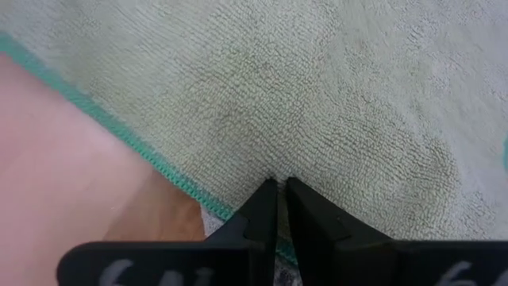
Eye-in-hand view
Q1. Along the approach vector, what's the offset from the TCP to the sage green microfiber towel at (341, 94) (mm)? A rough figure will do. Spell it out.
A1. twenty-four millimetres

Q2. left/right distance from the fingertips to the sage green microfiber towel
Measure in mm. A rough figure will do. Spell it out.
A2. twenty-nine millimetres to the right

